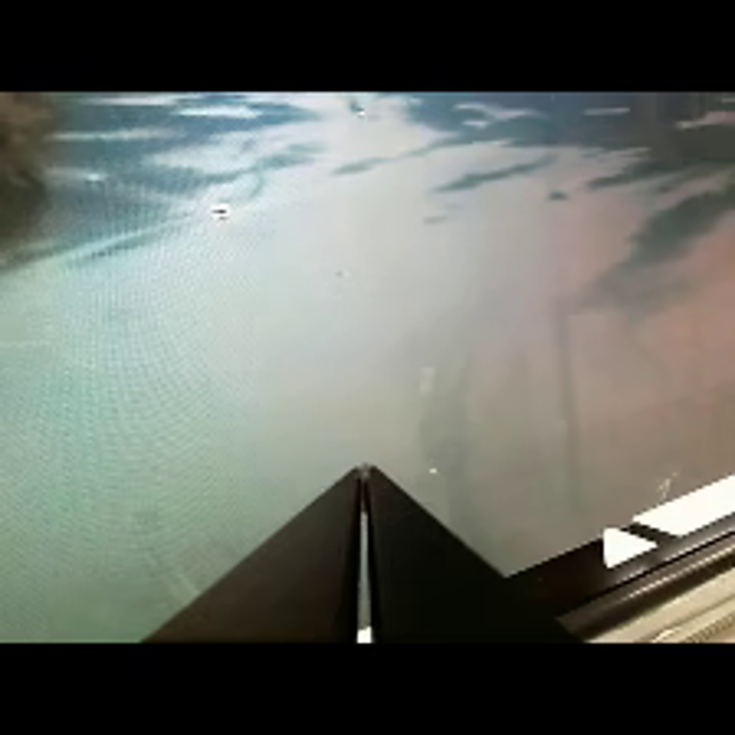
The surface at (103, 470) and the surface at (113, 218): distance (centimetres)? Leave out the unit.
8.4
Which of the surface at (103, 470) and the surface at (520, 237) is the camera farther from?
surface at (520, 237)
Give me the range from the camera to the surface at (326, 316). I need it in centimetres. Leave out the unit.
30.0
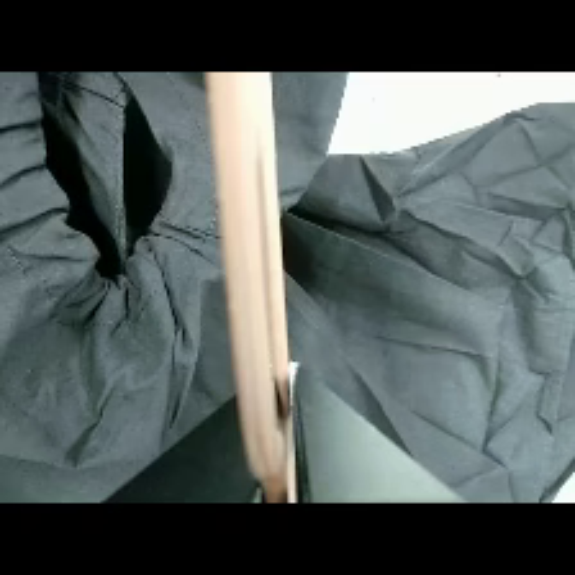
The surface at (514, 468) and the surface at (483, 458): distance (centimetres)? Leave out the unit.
1.6
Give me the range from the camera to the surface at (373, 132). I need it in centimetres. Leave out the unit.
32.7
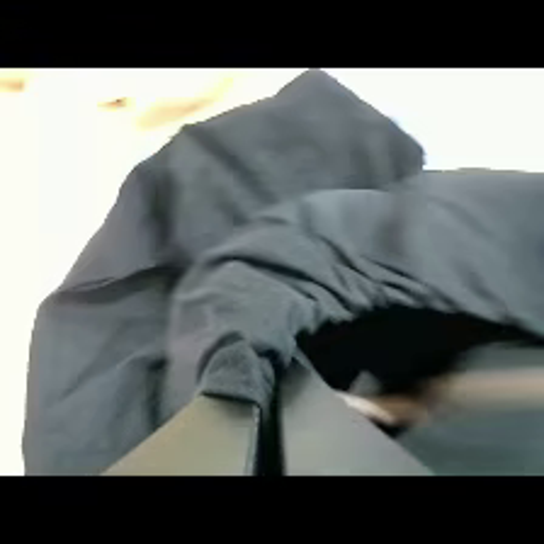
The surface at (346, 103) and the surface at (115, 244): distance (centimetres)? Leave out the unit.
24.2
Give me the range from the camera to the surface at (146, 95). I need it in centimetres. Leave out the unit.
52.0
